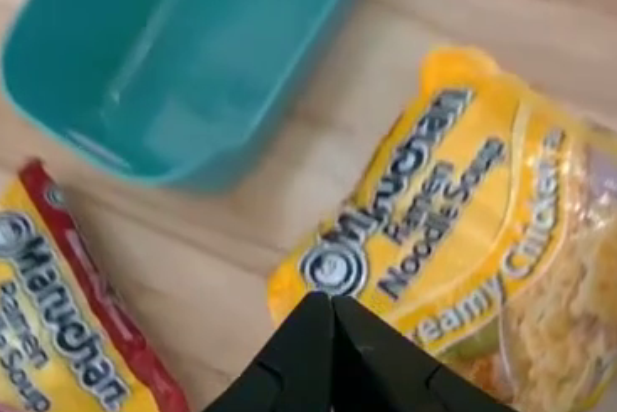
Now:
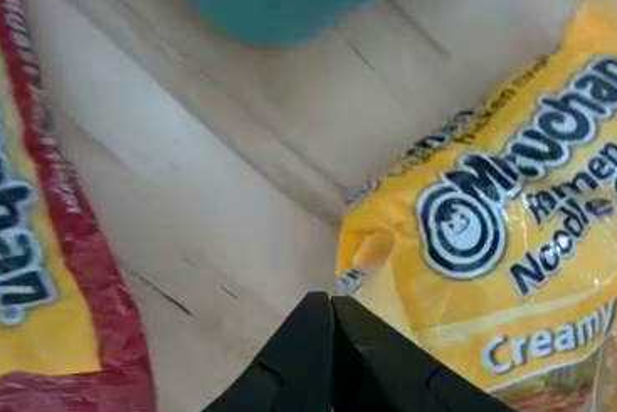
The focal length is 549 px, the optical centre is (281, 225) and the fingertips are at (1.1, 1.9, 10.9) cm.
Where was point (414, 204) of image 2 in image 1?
[297, 266]
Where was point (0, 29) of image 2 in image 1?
[67, 252]
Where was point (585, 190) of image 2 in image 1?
[426, 206]
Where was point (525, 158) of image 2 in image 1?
[382, 200]
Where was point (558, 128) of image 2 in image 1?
[403, 167]
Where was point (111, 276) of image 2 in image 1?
[158, 369]
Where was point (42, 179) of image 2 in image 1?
[105, 325]
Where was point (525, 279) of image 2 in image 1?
[392, 288]
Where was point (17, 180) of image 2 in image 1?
[92, 331]
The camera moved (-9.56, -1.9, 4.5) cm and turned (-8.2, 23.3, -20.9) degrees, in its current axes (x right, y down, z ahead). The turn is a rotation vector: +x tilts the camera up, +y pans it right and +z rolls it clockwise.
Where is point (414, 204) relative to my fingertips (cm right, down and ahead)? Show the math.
Match in image 1: (297, 266)
Lens distortion: small
Corrected for the turn = (297, 266) rotated by (8.2, -23.3, 20.9) degrees = (66, 148)
Parallax in x = 66 - 414 = -348 px
Pixels from centre = 66 - 281 = -215 px
Depth = (focal length * move right - pixels from centre * move ahead) / parallax = (549 * (-9.56) - (-215) * 4.5) / (-348) = (-5248.44 - (-967.5)) / (-348) = -4280.94 / (-348) = 12.3 cm
Right of the camera = (x - centre x) * depth / focal length = (414 - 281) * 12.3 / 549 = 3.0 cm
Down from the camera = (y - centre y) * depth / focal length = (204 - 225) * 12.3 / 549 = -0.5 cm
From the fingertips = (right, down, depth) - fingertips = (3.0, -0.5, 12.3) - (1.1, 1.9, 10.9) = (1.9, -2.4, 1.4) cm
Is that point where the fingertips would close? no
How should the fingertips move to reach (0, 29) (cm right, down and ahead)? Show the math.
Match in image 1: (67, 252)
Lens distortion: small
Corrected for the turn = (67, 252) rotated by (8.2, -23.3, 20.9) degrees = (-238, 16)
Parallax in x = -238 - 0 = -238 px
Pixels from centre = -238 - 281 = -519 px
Depth = (focal length * move right - pixels from centre * move ahead) / parallax = (549 * (-9.56) - (-519) * 4.5) / (-238) = (-5248.44 - (-2335.5)) / (-238) = -2912.94 / (-238) = 12.2 cm
Right of the camera = (x - centre x) * depth / focal length = (0 - 281) * 12.2 / 549 = -6.2 cm
Down from the camera = (y - centre y) * depth / focal length = (29 - 225) * 12.2 / 549 = -4.4 cm
From the fingertips = (right, down, depth) - fingertips = (-6.2, -4.4, 12.2) - (1.1, 1.9, 10.9) = (-7.3, -6.3, 1.3) cm
Is that point where the fingertips would close? no
